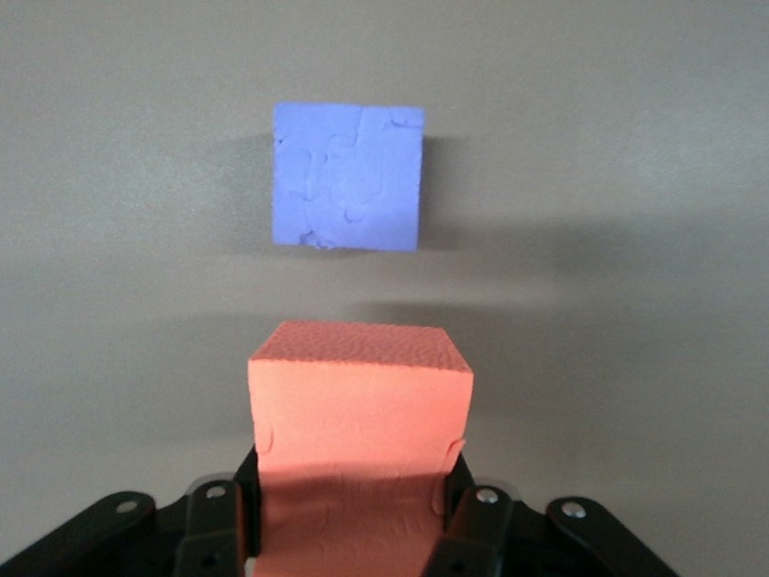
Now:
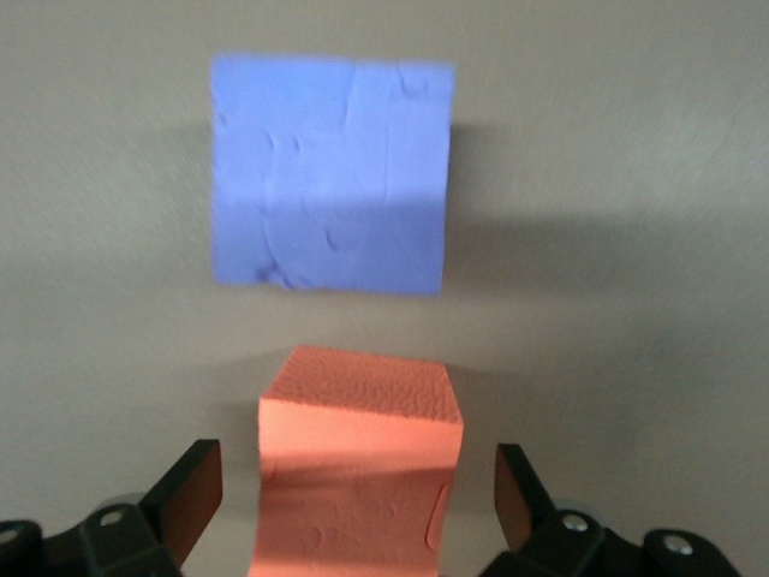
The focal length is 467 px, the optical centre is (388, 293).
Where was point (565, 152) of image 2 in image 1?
[509, 156]
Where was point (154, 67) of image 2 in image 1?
[218, 97]
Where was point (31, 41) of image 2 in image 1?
[133, 80]
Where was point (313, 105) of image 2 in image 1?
[336, 132]
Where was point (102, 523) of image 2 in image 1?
on the gripper
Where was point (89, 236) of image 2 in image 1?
[170, 217]
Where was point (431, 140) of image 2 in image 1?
[410, 153]
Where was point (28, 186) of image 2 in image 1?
[127, 182]
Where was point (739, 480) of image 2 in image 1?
[639, 394]
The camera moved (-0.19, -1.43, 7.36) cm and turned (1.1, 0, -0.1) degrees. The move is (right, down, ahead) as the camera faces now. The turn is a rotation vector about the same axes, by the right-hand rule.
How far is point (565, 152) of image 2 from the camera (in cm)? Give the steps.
Same point in image 1: (509, 156)
Lens distortion: small
Corrected for the turn = (509, 156) rotated by (-1.1, 0, 0.1) degrees = (509, 166)
Parallax in x = 509 - 565 = -56 px
Pixels from centre = 509 - 388 = 121 px
Depth = (focal length * move right - pixels from centre * move ahead) / parallax = (467 * (-0.19) - 121 * 7.36) / (-56) = (-88.73 - 890.56) / (-56) = -979.29 / (-56) = 17.5 cm
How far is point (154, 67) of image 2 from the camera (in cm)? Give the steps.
Same point in image 1: (218, 97)
Lens distortion: small
Corrected for the turn = (218, 97) rotated by (-1.1, 0, 0.1) degrees = (220, 107)
Parallax in x = 220 - 154 = 66 px
Pixels from centre = 220 - 388 = -168 px
Depth = (focal length * move right - pixels from centre * move ahead) / parallax = (467 * (-0.19) - (-168) * 7.36) / 66 = (-88.73 - (-1236.48)) / 66 = 1147.75 / 66 = 17.4 cm
